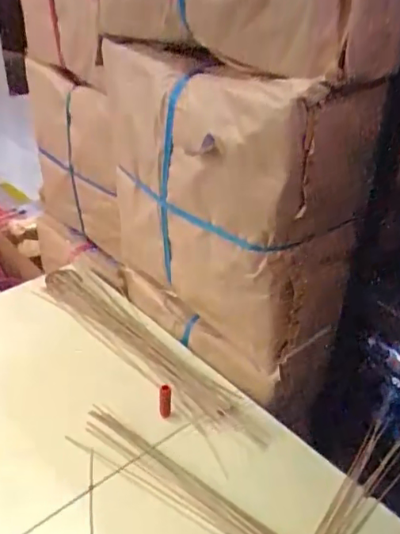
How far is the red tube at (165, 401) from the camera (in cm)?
79.0
